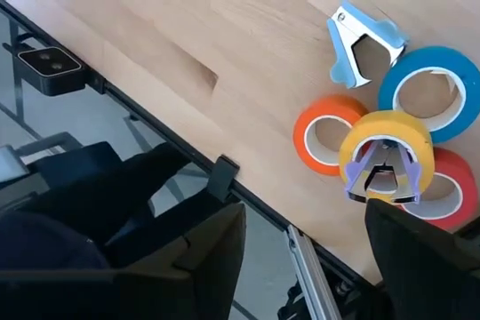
Operator: On which side of the light blue staple remover at column 356, row 44 does the gripper appear in the picture, right or left?
Options: right | left
Robot: left
Operator: To line up with the purple staple remover at column 381, row 173, should the gripper slide right or left?
Options: right | left
Robot: right
Operator: Determine whether the tape at column 388, row 141 lies to the right or left of the gripper in image coordinates.
Options: right | left
Robot: right
Operator: In this photo, would you say the purple staple remover at column 381, row 173 is down or up from the light blue staple remover at column 356, row 44?
Options: up | down
Robot: down
